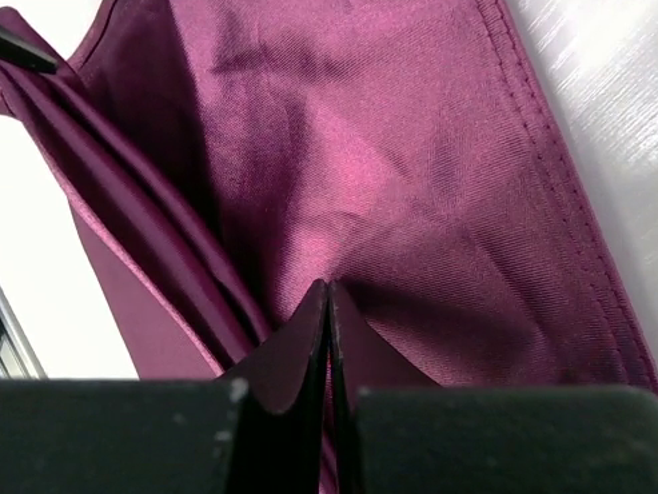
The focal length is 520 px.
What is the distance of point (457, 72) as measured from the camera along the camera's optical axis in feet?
0.372

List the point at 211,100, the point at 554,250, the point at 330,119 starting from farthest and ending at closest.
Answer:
the point at 211,100 → the point at 330,119 → the point at 554,250

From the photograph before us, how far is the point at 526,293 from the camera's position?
0.114m

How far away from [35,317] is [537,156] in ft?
0.962

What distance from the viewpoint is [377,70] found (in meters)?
0.125

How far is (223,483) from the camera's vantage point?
0.033m

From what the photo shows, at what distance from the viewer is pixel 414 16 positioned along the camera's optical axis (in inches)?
4.58

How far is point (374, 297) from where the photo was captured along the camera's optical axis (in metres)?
0.138

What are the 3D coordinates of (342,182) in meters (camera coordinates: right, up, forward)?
(0.004, 0.017, 0.137)

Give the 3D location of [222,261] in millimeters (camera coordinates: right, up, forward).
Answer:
(-32, -4, 158)

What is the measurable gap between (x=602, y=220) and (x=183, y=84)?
13.1 centimetres

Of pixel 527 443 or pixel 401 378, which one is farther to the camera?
pixel 401 378

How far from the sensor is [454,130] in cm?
11.6

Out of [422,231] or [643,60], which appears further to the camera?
[422,231]

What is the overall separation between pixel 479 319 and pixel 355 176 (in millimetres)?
47

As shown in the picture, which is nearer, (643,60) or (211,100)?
(643,60)

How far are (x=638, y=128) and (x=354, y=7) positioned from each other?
0.070 metres

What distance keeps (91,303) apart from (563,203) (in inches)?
8.78

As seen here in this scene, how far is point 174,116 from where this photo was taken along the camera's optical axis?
0.177 meters

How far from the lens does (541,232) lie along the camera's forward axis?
0.110 metres

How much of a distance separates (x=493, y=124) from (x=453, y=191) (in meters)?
0.017

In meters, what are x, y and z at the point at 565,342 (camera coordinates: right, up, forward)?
(0.051, -0.020, 0.112)

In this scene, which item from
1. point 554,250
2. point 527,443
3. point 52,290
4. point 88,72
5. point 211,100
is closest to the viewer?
point 527,443
